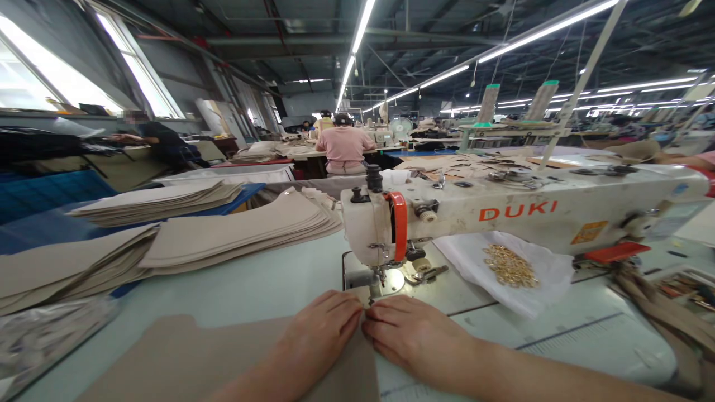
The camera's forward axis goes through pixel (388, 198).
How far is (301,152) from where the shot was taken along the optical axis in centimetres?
174.2

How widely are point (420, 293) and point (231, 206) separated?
65.3cm

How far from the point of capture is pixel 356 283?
0.30 meters

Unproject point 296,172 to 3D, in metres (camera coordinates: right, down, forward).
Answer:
(-0.801, -0.298, 1.562)

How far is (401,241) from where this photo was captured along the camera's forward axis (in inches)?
6.33

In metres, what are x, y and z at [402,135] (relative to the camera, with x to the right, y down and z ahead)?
(0.174, -1.077, 2.337)

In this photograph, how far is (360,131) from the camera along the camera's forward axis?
5.166 feet

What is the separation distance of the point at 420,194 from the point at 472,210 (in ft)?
0.21

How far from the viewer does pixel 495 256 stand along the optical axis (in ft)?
1.16

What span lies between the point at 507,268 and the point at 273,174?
134.0cm

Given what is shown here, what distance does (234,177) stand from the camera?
3.640 feet

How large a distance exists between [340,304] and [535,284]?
0.997 feet

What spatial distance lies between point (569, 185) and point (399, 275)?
0.30m

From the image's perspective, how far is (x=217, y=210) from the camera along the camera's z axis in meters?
0.56

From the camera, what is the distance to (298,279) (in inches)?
12.31

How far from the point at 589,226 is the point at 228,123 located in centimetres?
676.9

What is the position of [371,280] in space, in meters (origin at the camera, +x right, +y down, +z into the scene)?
(-0.030, 0.186, 0.306)

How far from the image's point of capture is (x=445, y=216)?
0.20 metres
